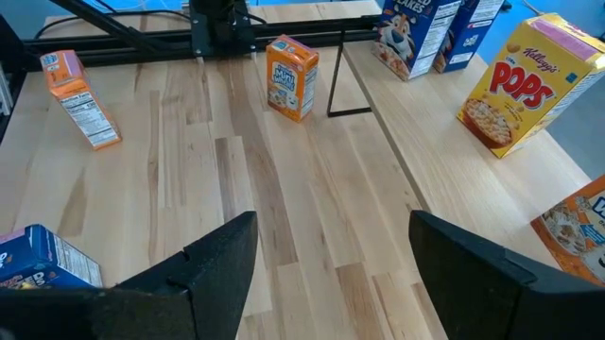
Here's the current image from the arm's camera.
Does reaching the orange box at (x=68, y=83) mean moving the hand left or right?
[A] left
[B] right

A

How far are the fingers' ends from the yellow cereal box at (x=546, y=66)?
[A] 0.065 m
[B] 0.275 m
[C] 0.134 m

B

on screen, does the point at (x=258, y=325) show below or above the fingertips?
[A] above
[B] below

B

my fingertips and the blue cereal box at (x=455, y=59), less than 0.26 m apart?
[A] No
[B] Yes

A

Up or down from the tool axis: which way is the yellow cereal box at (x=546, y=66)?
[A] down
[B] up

B

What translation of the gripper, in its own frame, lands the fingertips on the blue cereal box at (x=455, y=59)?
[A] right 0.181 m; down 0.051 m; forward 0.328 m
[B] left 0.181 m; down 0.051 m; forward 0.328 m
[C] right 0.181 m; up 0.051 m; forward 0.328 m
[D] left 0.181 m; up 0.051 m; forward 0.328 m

C

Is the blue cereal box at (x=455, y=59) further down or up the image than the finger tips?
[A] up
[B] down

A

